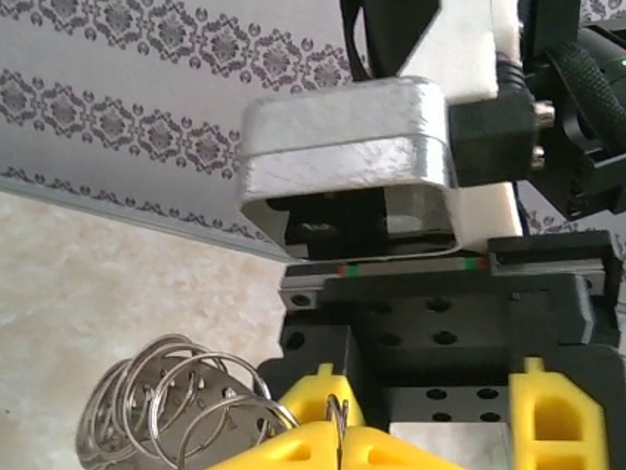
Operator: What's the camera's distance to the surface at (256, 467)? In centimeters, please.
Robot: ~7.6 centimetres
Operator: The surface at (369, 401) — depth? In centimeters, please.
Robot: ~17.2 centimetres
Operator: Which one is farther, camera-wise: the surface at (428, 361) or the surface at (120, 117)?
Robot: the surface at (120, 117)
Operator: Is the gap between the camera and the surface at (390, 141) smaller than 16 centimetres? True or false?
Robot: true
